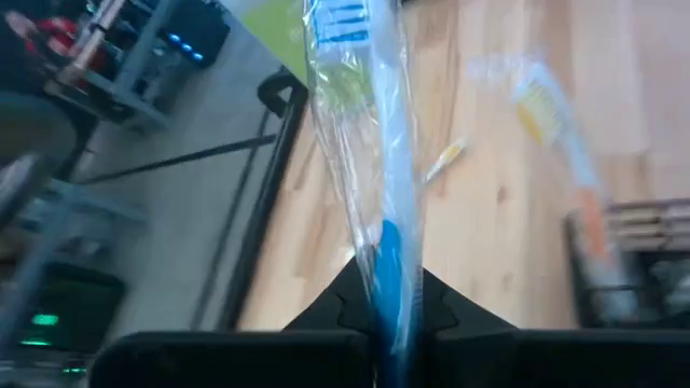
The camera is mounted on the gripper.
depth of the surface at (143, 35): 124.1 in
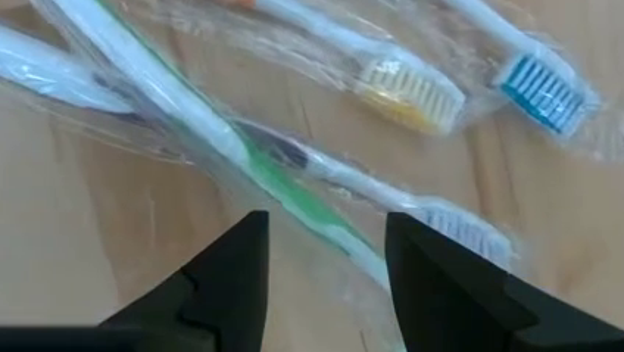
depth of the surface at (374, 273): 5.9 in
